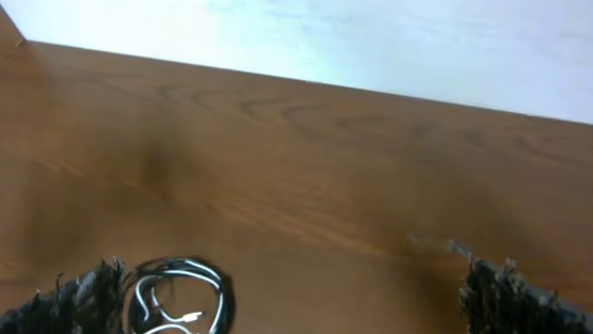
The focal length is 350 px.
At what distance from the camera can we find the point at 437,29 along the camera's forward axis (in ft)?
1.858

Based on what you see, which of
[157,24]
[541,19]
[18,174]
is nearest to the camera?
[541,19]

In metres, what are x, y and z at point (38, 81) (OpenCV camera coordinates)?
(-0.613, -0.203, 0.797)

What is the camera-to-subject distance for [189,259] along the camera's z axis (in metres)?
0.475

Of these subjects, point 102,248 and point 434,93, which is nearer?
point 102,248

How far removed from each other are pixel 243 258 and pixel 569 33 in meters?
0.572

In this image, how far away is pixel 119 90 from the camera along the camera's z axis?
29.62 inches

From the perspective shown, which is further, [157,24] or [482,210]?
[157,24]

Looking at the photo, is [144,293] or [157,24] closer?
[144,293]

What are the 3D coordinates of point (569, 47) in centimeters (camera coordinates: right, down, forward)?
(40.6, -17.8, 52.7)

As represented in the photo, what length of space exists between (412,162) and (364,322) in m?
0.271

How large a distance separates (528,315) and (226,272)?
0.452 metres

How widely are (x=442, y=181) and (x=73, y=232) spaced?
591mm

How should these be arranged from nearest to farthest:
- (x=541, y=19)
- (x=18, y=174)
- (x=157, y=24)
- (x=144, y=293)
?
(x=144, y=293) → (x=541, y=19) → (x=18, y=174) → (x=157, y=24)

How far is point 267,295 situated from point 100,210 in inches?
12.46

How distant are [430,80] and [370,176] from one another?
226 mm

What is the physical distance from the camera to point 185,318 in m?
0.443

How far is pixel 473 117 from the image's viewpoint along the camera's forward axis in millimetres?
633

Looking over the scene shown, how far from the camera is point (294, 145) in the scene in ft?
2.029

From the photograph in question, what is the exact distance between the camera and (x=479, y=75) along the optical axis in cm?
60.3

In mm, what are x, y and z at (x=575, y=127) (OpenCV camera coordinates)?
(476, -67, 603)

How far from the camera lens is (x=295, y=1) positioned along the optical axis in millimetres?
605

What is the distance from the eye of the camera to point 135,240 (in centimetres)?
51.8
